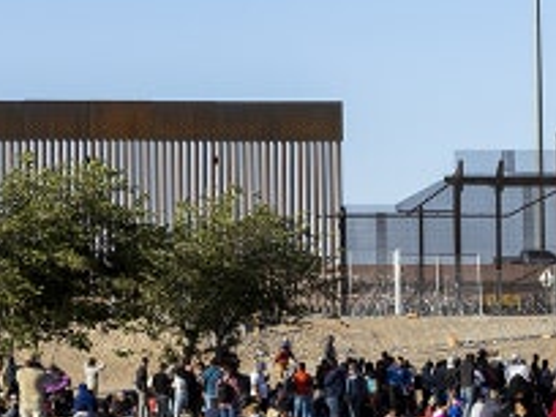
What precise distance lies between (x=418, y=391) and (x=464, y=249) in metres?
19.0

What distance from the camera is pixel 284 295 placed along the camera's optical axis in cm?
4593

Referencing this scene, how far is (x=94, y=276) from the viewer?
41.9m

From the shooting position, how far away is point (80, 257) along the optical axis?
40870 millimetres

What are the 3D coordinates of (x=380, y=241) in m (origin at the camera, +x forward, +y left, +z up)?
(56.92, -2.34, -0.75)

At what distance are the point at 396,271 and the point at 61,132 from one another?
9655mm

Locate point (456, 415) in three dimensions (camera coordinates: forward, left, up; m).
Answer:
(34.63, -2.49, -2.89)

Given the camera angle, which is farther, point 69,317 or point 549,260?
point 549,260

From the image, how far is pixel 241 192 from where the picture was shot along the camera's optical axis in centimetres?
5330

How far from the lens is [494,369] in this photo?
3718cm

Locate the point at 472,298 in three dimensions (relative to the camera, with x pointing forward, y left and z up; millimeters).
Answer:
(54562, -4268, -1979)

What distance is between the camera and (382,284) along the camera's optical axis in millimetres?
55853

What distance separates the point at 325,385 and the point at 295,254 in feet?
30.7

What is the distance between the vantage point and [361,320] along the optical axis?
54066 millimetres

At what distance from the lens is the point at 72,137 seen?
194 feet

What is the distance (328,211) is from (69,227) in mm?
19580

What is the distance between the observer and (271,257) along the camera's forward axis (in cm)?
4556

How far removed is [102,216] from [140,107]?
56.4 ft

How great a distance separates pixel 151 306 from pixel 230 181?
16934mm
